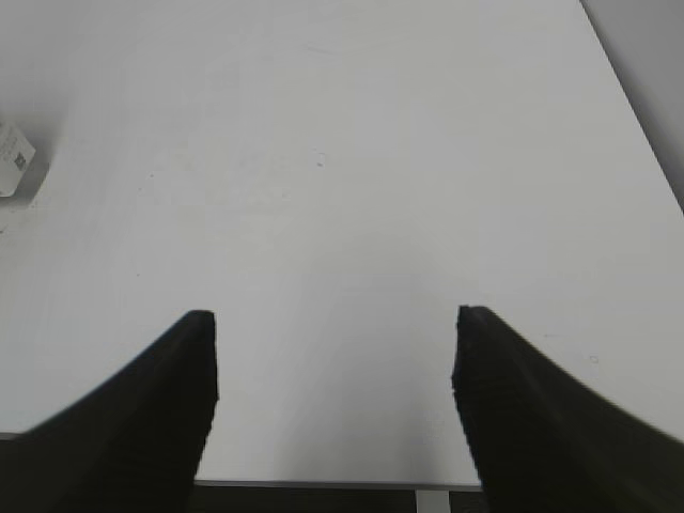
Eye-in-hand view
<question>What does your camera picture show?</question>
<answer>It shows a mostly bare white surface with two dark gripper fingers at the bottom and part of a white object with a dark mark at the left edge.</answer>
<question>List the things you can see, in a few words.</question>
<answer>White surface, dark gripper fingers, partly visible white object</answer>
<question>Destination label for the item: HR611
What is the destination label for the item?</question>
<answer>The destination label is HR611.</answer>
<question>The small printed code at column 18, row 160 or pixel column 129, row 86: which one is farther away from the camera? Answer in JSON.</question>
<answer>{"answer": "pixel column 129, row 86"}</answer>
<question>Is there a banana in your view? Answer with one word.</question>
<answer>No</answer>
